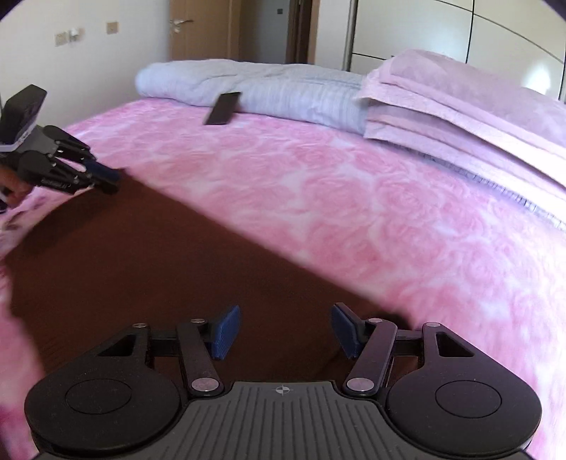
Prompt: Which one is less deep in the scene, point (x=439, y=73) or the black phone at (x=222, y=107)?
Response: point (x=439, y=73)

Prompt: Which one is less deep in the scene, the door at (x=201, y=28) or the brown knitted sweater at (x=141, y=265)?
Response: the brown knitted sweater

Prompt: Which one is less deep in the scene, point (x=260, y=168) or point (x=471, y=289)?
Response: point (x=471, y=289)

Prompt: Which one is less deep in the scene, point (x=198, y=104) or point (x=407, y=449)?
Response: point (x=407, y=449)

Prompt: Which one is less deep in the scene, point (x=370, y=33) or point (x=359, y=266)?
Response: point (x=359, y=266)

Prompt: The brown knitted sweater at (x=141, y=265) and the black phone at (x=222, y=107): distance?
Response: roughly 58.7 cm

